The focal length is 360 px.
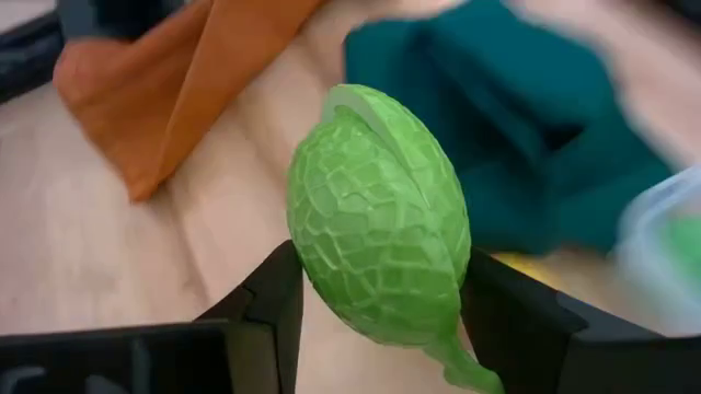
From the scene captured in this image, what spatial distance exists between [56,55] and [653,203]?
44.9cm

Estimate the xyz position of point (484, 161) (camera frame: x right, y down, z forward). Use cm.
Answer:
(7.4, -2.1, 19.1)

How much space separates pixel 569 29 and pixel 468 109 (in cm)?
14.2

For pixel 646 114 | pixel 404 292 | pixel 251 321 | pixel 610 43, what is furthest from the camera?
pixel 610 43

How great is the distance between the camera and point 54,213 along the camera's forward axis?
26.1 cm

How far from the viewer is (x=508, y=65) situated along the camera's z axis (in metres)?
0.202

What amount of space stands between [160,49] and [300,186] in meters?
0.244

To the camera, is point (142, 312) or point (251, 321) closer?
point (251, 321)

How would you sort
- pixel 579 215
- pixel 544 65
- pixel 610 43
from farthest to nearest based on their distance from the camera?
pixel 610 43
pixel 544 65
pixel 579 215

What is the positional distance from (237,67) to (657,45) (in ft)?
1.017

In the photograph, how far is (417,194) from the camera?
8.2 cm

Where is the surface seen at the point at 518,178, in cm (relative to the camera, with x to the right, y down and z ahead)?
(8.3, -1.0, 17.1)

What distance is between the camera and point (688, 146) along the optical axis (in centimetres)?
21.9

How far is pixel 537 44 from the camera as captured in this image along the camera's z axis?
21.7 centimetres

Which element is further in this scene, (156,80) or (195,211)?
(156,80)

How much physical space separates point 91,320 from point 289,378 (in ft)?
0.683

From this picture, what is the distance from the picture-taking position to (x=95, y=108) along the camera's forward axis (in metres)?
0.261

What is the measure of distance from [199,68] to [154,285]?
0.150 metres

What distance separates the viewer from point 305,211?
3.62 inches

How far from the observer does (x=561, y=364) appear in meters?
0.065

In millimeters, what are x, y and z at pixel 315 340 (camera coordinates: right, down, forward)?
(-17, 79, 198)

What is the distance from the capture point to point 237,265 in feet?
0.734

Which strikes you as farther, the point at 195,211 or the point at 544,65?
the point at 195,211
